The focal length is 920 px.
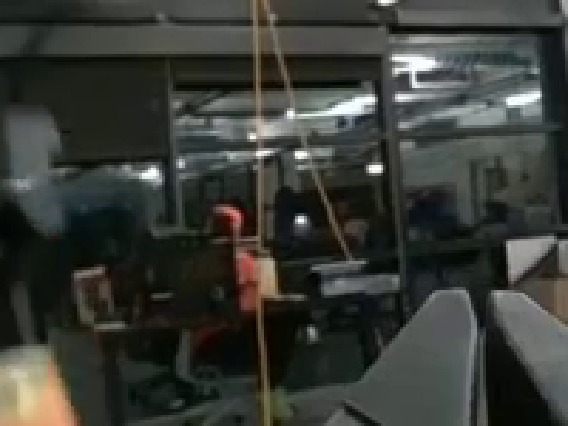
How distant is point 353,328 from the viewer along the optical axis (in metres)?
5.172

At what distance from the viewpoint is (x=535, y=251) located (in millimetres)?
5466

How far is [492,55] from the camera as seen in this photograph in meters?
5.508

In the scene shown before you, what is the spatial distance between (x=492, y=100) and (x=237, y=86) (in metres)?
1.533

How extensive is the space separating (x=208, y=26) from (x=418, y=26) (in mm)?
1230

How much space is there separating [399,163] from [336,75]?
0.621 meters

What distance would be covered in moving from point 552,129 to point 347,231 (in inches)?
56.69

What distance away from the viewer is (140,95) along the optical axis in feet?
16.811

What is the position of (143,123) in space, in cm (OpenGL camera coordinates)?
(-73.6, 48.4, -512.0)

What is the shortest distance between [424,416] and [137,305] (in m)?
4.856

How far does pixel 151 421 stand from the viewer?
16.118 ft

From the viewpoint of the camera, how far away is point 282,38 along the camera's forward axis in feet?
17.366

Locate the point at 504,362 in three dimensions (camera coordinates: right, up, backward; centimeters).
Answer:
(2.1, -1.4, -8.8)

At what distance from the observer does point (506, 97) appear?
18.079 feet

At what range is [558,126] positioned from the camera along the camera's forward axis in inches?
218.17

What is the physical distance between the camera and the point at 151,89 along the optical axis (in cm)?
513.4

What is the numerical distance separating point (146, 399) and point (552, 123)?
112.24 inches

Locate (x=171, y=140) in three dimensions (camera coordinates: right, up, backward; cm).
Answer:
(-58.8, 39.6, -514.4)
